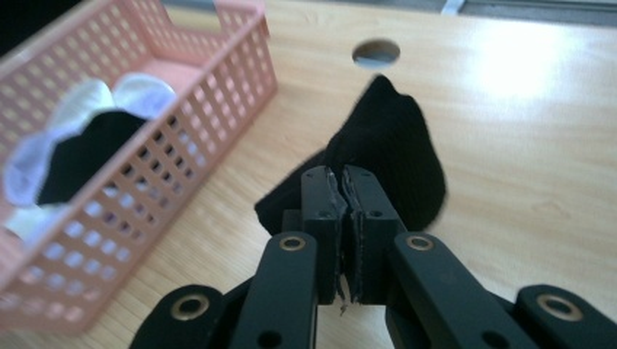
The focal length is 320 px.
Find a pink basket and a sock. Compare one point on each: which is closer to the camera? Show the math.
Pink basket: at (117, 38), depth ≈ 35.7 cm
Sock: at (82, 154), depth ≈ 28.8 cm
Depths: 28.8 < 35.7
Answer: sock
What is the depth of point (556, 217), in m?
0.207
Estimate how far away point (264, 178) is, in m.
0.269
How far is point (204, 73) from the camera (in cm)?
22.7
